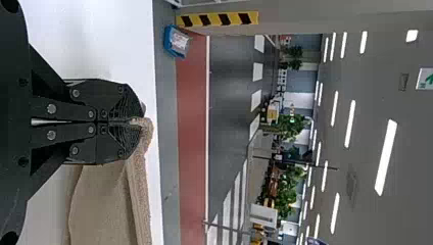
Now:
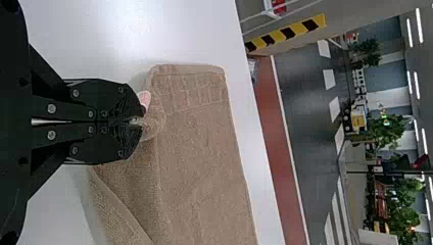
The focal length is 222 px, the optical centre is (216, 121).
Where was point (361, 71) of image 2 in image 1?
[285, 72]
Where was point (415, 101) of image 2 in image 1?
[316, 107]
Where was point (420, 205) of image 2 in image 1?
[299, 188]
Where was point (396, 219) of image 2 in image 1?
[281, 197]
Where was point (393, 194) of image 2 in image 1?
[284, 178]
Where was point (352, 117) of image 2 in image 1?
[268, 110]
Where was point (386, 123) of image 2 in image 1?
[292, 120]
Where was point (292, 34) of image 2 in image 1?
[228, 21]
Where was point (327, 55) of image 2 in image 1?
[261, 50]
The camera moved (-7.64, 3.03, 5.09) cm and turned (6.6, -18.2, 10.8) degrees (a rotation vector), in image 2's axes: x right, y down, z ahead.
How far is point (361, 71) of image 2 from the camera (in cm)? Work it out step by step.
Same point in image 1: (285, 72)
Lens distortion: small
With the camera's turn undone = (285, 72) rotated by (-6.6, 18.2, -10.8) degrees = (360, 72)
Parallax in x = 360 - 361 = -1 px, too small to triangulate
Depth by eye ≈ 1274.8 cm
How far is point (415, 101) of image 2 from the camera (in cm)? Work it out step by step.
Same point in image 1: (316, 107)
Lens distortion: small
With the camera's turn undone = (316, 107) rotated by (-6.6, 18.2, -10.8) degrees = (414, 102)
Parallax in x = 414 - 415 = -1 px, too small to triangulate
Depth by eye ≈ 1043.3 cm
